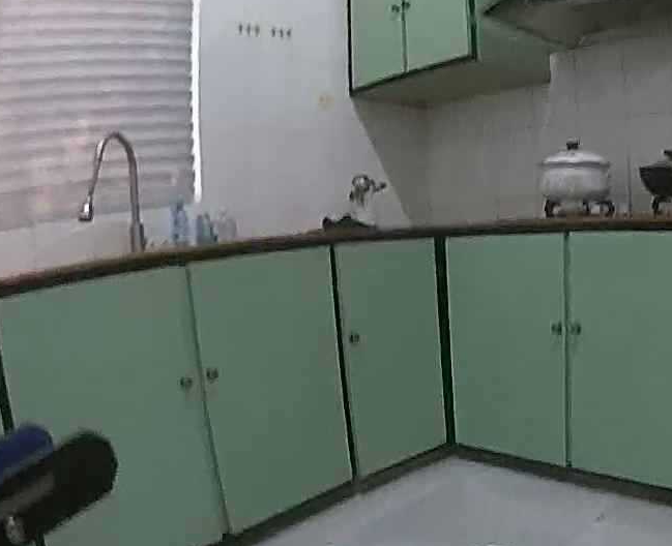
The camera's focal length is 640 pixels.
pixel [471, 446] distance to camera - 6.6 feet.
pixel [332, 182] depth - 8.1 feet.
distance pixel [332, 182] to pixel [289, 179] - 0.7 feet.
pixel [554, 300] camera depth - 5.7 feet.
farther from lens, pixel [178, 462] or pixel [289, 179] - Pixel [289, 179].
viewer distance to pixel [478, 174] - 8.5 feet.
pixel [480, 419] camera depth - 6.5 feet.
